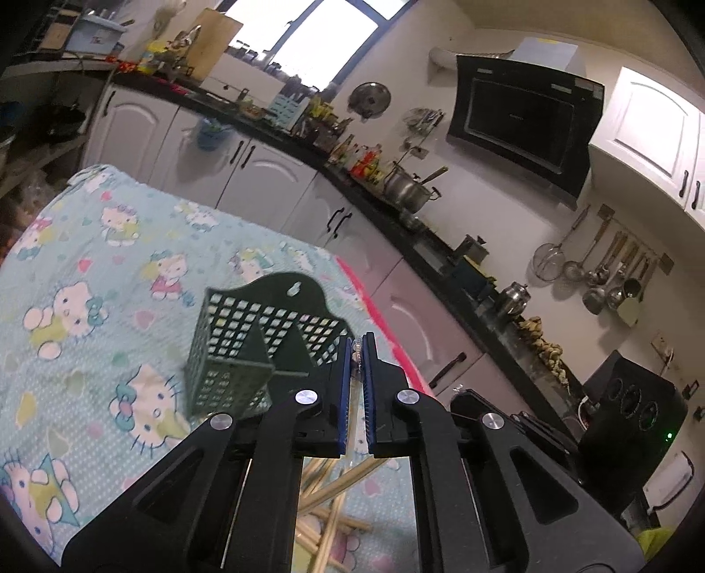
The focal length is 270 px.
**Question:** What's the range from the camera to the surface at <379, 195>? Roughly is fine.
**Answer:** roughly 108 centimetres

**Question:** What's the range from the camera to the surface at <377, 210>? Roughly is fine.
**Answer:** roughly 97 centimetres

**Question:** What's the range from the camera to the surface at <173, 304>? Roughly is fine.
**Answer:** roughly 32 centimetres

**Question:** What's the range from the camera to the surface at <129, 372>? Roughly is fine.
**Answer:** roughly 20 centimetres

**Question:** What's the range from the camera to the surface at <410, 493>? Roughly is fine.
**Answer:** roughly 29 centimetres

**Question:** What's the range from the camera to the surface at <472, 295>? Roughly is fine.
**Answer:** roughly 76 centimetres

